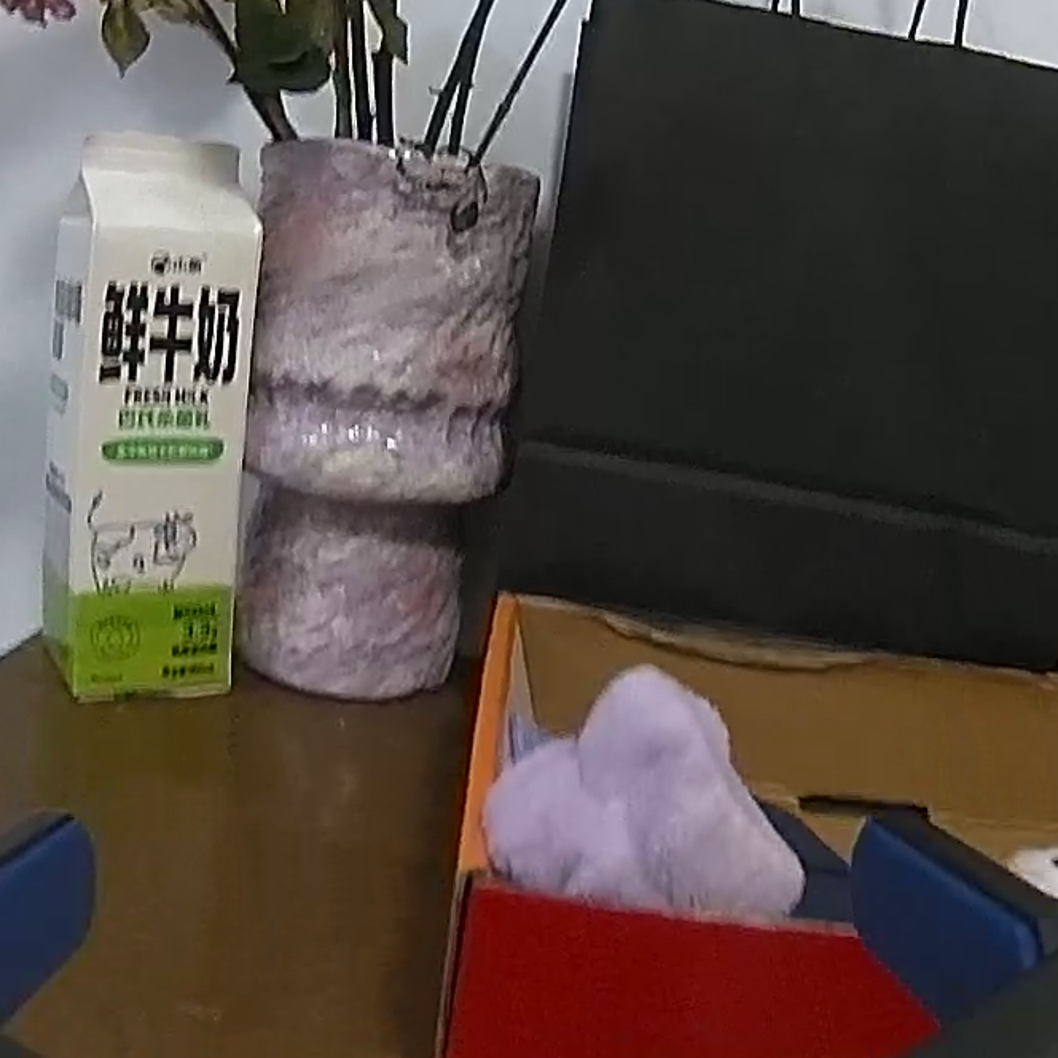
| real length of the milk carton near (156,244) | 23 centimeters. |
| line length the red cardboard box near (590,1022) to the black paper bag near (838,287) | 33 centimeters. |
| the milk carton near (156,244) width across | 8 centimeters. |
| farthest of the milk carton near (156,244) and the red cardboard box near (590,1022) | The milk carton. |
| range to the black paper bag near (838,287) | 47 centimeters. |
